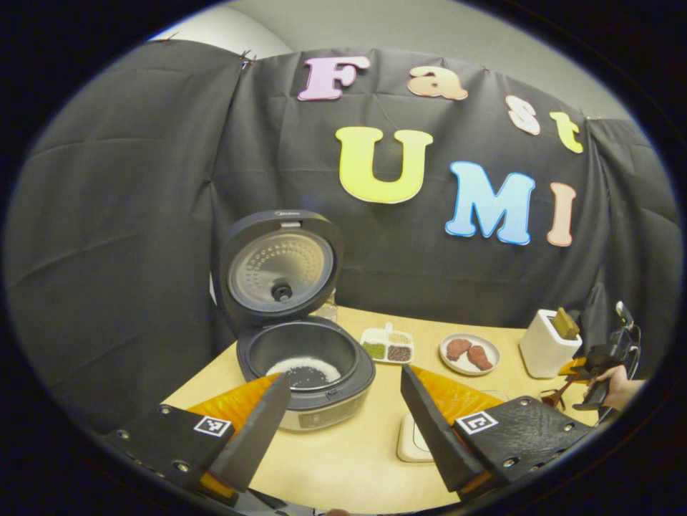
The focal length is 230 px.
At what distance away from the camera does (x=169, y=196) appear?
26.27 inches

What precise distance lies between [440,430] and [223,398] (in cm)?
10.8

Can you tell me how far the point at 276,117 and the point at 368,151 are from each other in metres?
0.459

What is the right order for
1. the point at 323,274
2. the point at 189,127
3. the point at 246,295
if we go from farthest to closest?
the point at 189,127 > the point at 323,274 > the point at 246,295

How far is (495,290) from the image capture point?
0.798 m

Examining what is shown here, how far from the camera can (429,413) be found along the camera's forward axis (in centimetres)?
7.8

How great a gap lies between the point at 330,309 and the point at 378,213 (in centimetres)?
43.6

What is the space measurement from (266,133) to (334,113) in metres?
0.310

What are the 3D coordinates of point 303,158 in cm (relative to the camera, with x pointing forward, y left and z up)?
(83.9, 16.1, 45.7)

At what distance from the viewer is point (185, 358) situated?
75.0cm

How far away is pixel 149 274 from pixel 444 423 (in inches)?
37.38

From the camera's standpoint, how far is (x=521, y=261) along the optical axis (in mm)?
750

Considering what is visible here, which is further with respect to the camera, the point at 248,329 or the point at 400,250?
the point at 400,250

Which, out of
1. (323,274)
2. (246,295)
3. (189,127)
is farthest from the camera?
(189,127)

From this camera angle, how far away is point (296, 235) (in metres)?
0.419

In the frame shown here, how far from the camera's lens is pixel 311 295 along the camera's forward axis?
0.526 metres

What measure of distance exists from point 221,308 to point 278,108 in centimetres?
110.4

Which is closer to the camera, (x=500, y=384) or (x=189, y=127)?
(x=500, y=384)

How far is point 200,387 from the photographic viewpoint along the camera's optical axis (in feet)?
1.306

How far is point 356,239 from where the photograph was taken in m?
0.870

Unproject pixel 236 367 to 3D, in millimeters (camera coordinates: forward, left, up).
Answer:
(507, 293, -334)

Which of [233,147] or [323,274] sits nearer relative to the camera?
[323,274]

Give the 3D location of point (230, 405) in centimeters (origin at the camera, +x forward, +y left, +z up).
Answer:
(8.3, 5.9, -8.5)
